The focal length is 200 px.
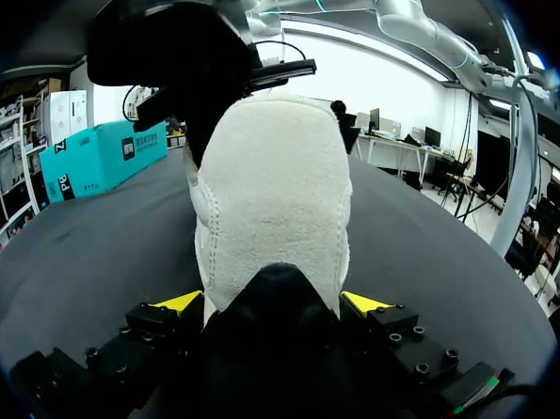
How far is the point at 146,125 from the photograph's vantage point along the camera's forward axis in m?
0.112

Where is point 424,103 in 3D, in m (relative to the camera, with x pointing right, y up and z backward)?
(3.132, 2.348, -3.009)

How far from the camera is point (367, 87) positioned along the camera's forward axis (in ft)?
9.299

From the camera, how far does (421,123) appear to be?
3.201m

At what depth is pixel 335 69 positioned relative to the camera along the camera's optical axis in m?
2.654

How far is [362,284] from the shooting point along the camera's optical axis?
0.141m

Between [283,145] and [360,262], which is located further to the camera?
[360,262]

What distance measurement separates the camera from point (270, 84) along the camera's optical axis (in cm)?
11.4

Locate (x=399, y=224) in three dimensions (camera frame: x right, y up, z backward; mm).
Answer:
(160, -17, -231)

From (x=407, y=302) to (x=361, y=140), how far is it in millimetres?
3318

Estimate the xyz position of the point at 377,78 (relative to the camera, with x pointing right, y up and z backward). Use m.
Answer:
(1.819, 2.452, -2.759)

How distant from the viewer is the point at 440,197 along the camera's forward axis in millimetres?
2750

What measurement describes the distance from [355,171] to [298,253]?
43.9 centimetres

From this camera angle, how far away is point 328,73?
2.675m

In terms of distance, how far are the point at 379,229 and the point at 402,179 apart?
3.821 m

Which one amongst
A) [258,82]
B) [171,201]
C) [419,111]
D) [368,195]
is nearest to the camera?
[258,82]

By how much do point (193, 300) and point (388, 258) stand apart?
17.0 centimetres

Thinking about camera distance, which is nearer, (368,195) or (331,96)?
(368,195)

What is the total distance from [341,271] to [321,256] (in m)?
0.013

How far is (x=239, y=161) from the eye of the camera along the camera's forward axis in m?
0.071

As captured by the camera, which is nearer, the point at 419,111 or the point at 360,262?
the point at 360,262

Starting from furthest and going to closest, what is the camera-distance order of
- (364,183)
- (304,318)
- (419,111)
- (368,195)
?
(419,111), (364,183), (368,195), (304,318)

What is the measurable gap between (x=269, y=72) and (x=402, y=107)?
4316mm
